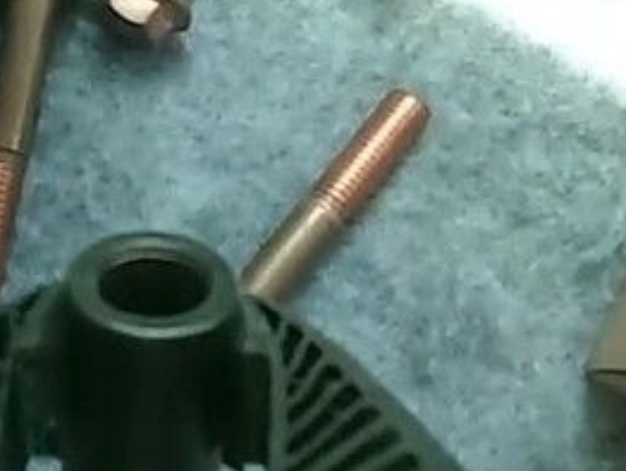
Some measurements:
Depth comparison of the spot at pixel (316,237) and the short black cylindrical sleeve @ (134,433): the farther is the spot at pixel (316,237).
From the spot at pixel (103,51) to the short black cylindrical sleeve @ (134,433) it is eleven centimetres.
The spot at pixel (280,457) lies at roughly ten centimetres from the camera.
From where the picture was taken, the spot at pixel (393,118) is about twenty-one centimetres away.
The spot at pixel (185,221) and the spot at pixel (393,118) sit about four centimetres from each other.
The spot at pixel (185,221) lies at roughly twenty centimetres from the camera.
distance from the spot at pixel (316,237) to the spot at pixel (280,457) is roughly ten centimetres
